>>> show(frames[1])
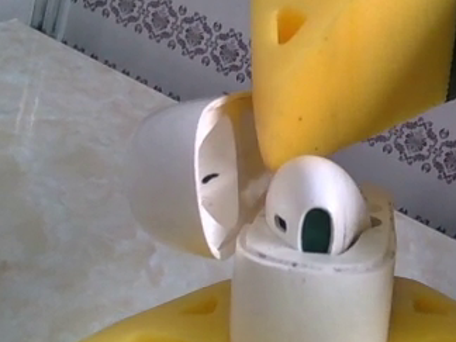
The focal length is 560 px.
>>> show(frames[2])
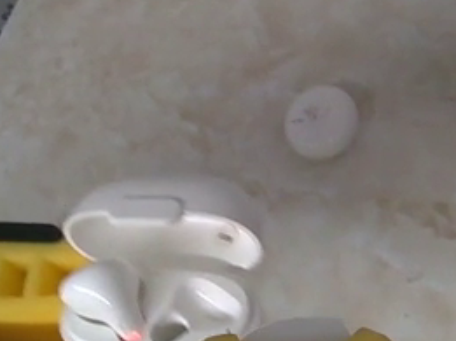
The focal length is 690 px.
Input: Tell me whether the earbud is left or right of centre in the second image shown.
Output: Left
